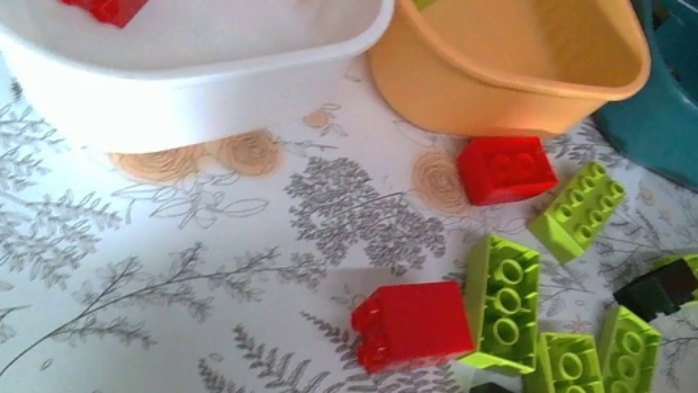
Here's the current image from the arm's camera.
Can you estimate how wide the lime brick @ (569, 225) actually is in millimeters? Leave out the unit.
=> 32
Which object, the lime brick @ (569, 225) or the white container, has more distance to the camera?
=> lime brick
